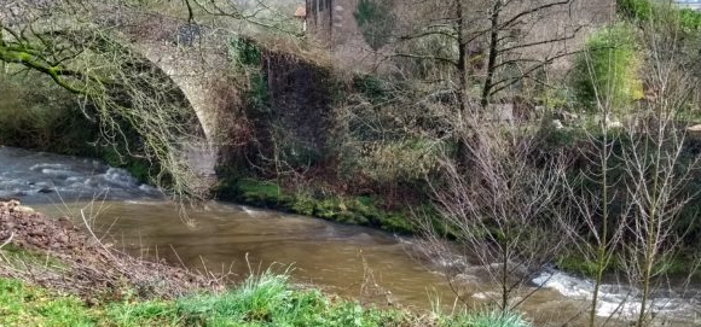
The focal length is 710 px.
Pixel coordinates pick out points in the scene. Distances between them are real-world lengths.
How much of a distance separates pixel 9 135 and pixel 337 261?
13.1 metres

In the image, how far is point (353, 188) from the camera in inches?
633

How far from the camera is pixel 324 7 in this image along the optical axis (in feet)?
85.0

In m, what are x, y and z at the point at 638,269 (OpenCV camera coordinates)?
(2.52, 0.93, 6.11)

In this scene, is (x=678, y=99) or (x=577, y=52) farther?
(x=577, y=52)

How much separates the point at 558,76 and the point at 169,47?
900cm

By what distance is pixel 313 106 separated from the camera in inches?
707

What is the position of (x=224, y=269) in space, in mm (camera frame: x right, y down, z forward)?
(-1875, 1580, 10683)

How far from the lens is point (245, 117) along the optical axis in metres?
18.3

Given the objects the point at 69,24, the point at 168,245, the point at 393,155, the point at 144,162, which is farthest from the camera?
the point at 144,162

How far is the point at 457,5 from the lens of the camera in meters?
13.0

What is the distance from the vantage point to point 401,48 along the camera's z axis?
15.8 metres

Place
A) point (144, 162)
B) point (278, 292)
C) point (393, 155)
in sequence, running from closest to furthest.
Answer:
point (278, 292)
point (393, 155)
point (144, 162)

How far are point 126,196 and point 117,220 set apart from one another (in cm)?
278

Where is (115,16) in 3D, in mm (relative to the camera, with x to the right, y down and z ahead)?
(-4242, -2667, 12944)

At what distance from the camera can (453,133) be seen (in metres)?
12.4

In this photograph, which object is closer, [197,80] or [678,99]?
[678,99]

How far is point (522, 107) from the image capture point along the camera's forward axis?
13.4 meters

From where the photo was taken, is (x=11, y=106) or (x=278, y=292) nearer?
(x=278, y=292)

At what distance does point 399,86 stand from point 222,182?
506cm

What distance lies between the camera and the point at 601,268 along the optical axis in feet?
18.4

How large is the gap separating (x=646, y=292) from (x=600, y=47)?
10217 millimetres

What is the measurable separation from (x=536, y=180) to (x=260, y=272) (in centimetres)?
481
